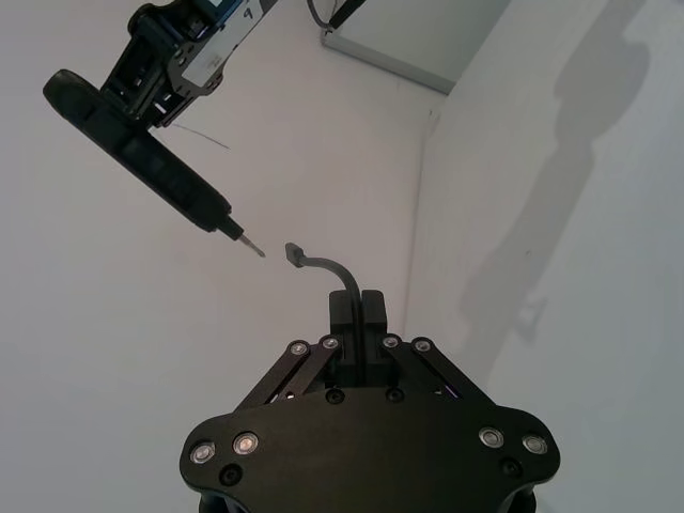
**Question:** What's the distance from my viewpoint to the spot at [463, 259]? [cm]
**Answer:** 58.8 cm

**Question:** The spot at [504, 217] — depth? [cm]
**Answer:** 52.7 cm

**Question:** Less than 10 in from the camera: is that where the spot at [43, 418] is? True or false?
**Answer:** false

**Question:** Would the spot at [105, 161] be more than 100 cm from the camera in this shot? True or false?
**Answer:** false

